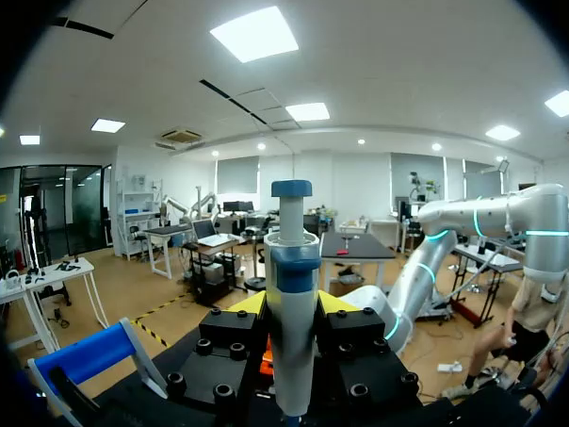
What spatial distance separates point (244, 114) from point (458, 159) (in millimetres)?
5527

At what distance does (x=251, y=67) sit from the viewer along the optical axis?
1677mm

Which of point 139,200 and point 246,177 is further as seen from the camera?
point 246,177

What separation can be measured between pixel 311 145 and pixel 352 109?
202.3cm

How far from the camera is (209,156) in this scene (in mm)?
5369

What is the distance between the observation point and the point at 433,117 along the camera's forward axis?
2.231m

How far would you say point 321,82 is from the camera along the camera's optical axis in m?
1.975

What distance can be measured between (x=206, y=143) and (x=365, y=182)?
406.6 centimetres

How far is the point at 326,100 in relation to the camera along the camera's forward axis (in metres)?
2.440

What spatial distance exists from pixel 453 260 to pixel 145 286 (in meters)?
5.872

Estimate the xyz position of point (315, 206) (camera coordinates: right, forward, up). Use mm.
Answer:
(802, 5211, 173)

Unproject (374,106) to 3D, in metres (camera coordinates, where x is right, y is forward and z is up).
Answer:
(1.295, 2.403, 1.578)

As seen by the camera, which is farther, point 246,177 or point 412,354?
point 246,177

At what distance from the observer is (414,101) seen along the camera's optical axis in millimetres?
1965

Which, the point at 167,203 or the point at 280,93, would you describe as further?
the point at 167,203

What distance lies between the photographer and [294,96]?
2.389 meters

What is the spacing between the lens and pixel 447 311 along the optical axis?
1.425 meters
